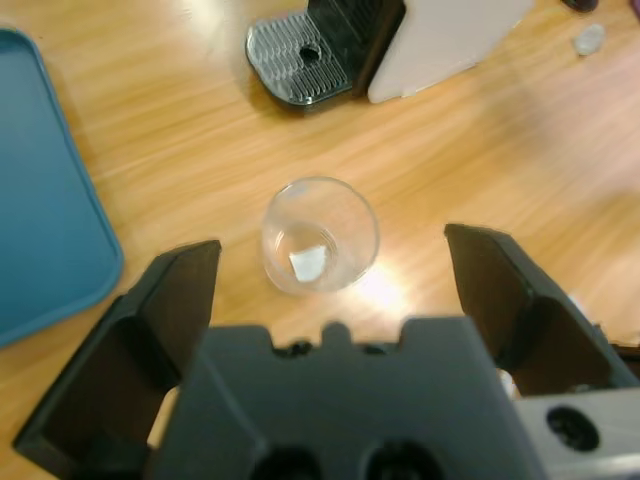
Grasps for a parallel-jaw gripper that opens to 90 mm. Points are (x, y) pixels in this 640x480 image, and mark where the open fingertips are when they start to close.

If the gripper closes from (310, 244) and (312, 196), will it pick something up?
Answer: No

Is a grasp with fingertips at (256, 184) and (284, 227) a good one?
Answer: Yes

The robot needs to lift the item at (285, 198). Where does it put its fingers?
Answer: [[290, 177], [309, 206]]

